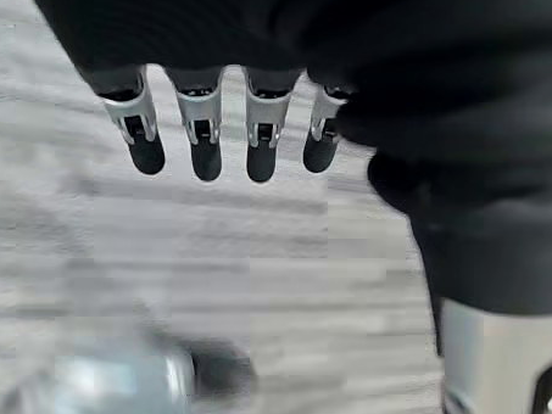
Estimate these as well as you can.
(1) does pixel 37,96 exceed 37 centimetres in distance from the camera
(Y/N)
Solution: Y
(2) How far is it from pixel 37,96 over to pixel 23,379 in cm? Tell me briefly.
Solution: approx 40.6 centimetres
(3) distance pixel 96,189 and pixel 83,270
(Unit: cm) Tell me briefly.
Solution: Estimated: 12.5 centimetres.
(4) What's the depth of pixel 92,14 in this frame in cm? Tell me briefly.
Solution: Approximately 7.4 centimetres.
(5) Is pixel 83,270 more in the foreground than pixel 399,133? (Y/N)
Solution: N
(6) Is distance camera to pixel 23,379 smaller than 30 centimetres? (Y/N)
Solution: N
